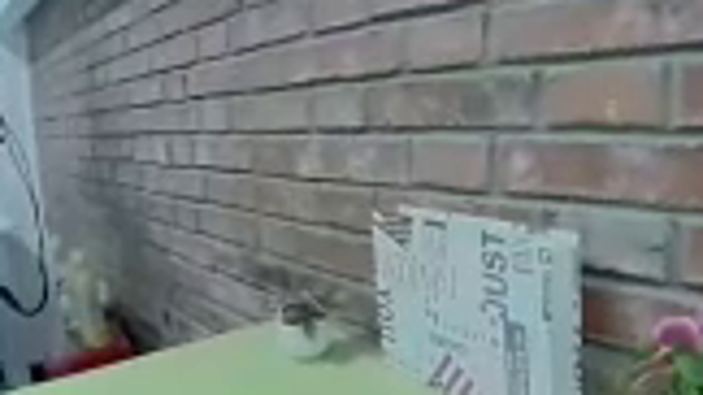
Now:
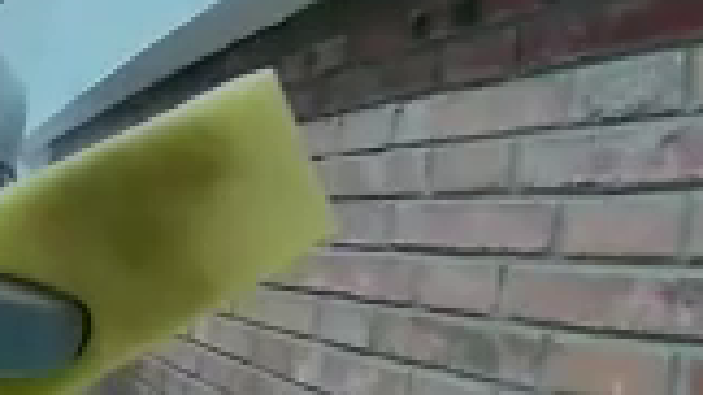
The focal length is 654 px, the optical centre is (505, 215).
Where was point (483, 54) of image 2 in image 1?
out of view
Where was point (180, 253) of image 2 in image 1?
moved
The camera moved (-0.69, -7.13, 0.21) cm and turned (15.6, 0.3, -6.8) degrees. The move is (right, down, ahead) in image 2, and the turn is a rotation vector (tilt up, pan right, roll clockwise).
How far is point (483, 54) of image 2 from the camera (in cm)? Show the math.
Same point in image 1: out of view, so can't triangulate
Depth ~ 65.6 cm
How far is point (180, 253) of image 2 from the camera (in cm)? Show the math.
Same point in image 1: it moved, so can't triangulate
Depth ~ 20.9 cm
